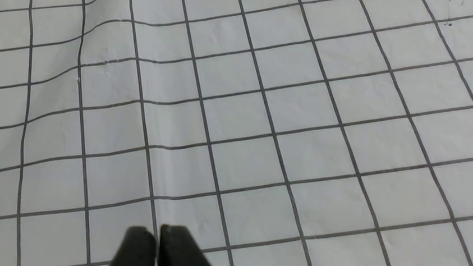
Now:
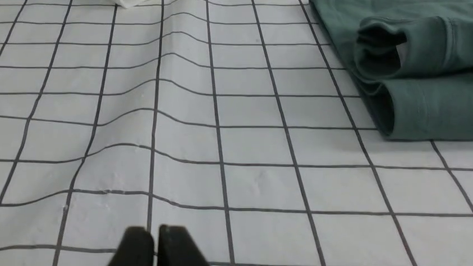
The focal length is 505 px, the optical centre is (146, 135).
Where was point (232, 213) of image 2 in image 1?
[197, 61]
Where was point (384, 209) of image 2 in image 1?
[307, 37]
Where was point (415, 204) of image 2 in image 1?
[330, 30]
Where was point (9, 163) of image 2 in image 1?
[26, 49]
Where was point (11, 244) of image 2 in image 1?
[47, 111]
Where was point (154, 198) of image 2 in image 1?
[140, 61]
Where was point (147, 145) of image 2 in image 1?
[128, 18]
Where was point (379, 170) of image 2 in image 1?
[305, 6]
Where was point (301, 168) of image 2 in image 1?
[247, 14]
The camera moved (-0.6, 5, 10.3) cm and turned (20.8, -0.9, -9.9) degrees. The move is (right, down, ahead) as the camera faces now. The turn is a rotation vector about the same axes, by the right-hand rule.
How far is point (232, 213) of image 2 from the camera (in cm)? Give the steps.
Same point in image 1: (197, 61)
Lens distortion: small
Without the rotation = (197, 61) rotated by (-20.8, 0.9, 9.9) degrees = (202, 257)
Disparity in y = 257 - 213 = 44 px
Pixels from centre = 257 - 135 = 122 px
Depth = (focal length × move down - pixels from centre × move ahead) / disparity = (505 × 5 - 122 × 10.3) / 44 = (2525 - 1256.6) / 44 = 1268.4 / 44 = 28.8 cm
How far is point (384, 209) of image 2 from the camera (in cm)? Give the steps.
Same point in image 1: (307, 37)
Lens distortion: small
Without the rotation = (307, 37) rotated by (-20.8, 0.9, 9.9) degrees = (315, 252)
Disparity in x = 315 - 384 = -69 px
Pixels from centre = 315 - 146 = 169 px
Depth = (focal length × move right - pixels from centre × move ahead) / disparity = (505 × (-0.6) - 169 × 10.3) / (-69) = (-303 - 1740.7) / (-69) = -2043.7 / (-69) = 29.6 cm
